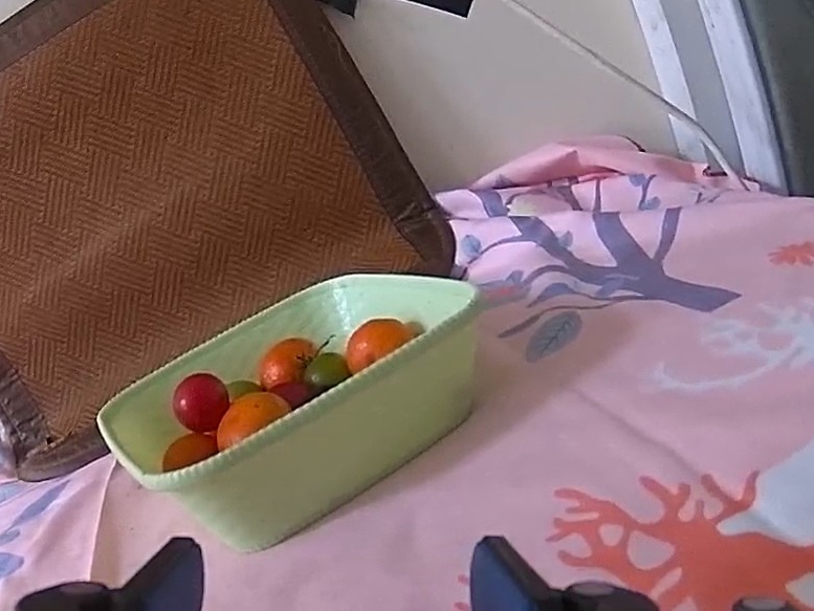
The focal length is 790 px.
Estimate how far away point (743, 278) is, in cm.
35.8
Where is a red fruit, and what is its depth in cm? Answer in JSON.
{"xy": [202, 399], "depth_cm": 37.6}
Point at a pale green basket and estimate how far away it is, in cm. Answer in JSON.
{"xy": [255, 494], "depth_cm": 30.3}
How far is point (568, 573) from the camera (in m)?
0.237
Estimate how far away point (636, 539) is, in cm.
23.5
